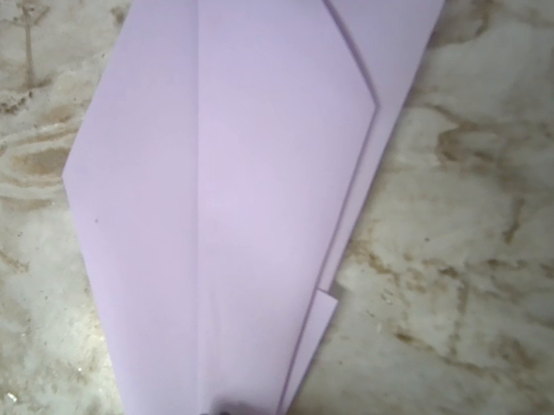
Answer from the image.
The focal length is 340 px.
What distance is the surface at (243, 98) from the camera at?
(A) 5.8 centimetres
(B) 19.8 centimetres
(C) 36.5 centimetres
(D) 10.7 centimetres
(D) 10.7 centimetres
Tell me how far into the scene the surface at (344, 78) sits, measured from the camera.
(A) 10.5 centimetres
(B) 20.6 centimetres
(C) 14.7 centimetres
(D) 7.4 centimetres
(A) 10.5 centimetres
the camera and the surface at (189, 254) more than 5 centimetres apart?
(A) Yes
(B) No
(A) Yes
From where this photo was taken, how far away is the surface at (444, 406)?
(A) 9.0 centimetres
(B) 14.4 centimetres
(A) 9.0 centimetres
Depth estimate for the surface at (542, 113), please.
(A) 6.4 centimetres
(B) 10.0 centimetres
(B) 10.0 centimetres
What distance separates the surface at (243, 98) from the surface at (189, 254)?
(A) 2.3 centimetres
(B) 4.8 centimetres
(B) 4.8 centimetres
